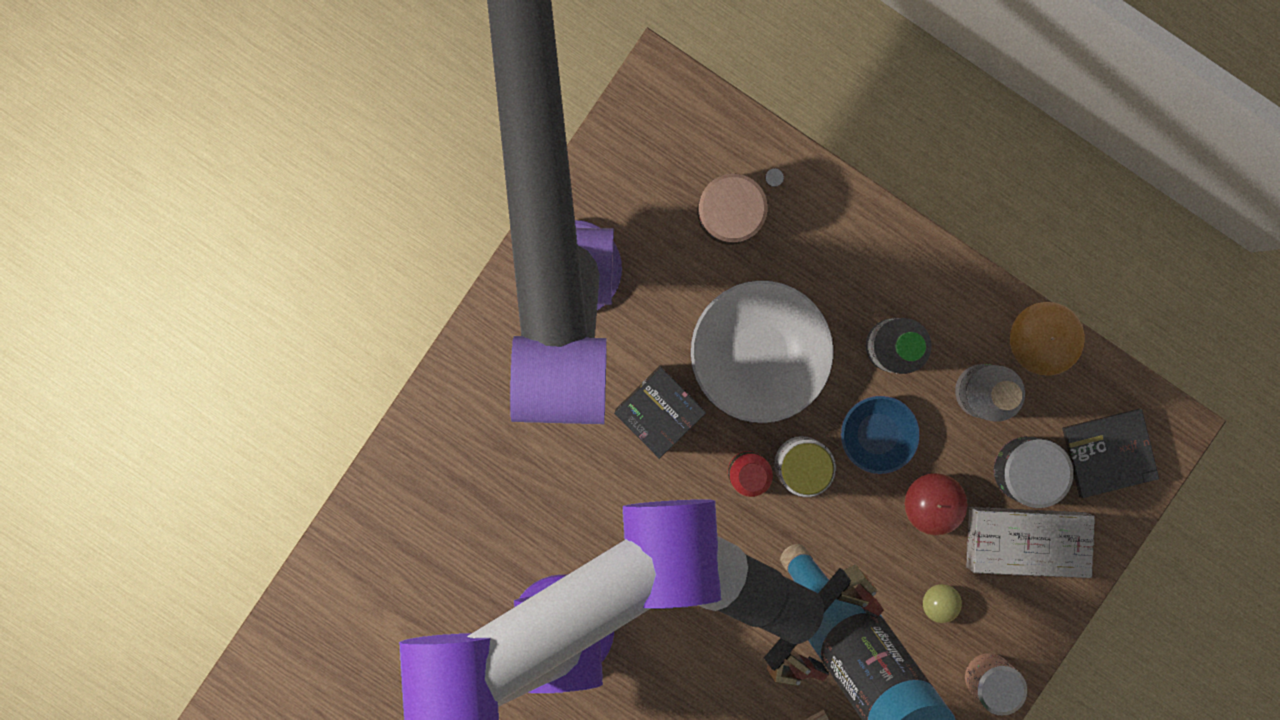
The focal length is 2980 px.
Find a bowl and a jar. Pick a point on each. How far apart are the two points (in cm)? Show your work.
Bowl: at (761, 351), depth ~ 332.3 cm
Jar: at (805, 466), depth ~ 320.4 cm
Difference in the image plane ~ 13.1 cm
Depth difference = 332.3 - 320.4 = 11.9 cm
Total distance = sqrt(difference in the image plane**2 + depth difference**2) = sqrt(13.1**2 + 11.9**2) = 17.7 cm
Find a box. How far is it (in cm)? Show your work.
Pixel: (659, 412)
Edges: (636, 389), (682, 435)
Size in pixels = sqrt((682 - 636)**2 + (435 - 389)**2) = 65 px
Actual size ~ 6.9 cm
Distance from the camera = focal length * actual size / size in pixels = 2980 * 6.9 / 65 = 316.3 cm
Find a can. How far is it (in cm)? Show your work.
Pixel: (1033, 471)
Edges: (995, 459), (1070, 484)
Size in pixels = sqrt((1070 - 995)**2 + (484 - 459)**2) = 79 px
Actual size ~ 8.7 cm
Distance from the camera = focal length * actual size / size in pixels = 2980 * 8.7 / 79 = 328.2 cm
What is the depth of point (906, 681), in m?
2.898
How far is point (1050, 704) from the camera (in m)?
3.935
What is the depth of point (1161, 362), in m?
3.931
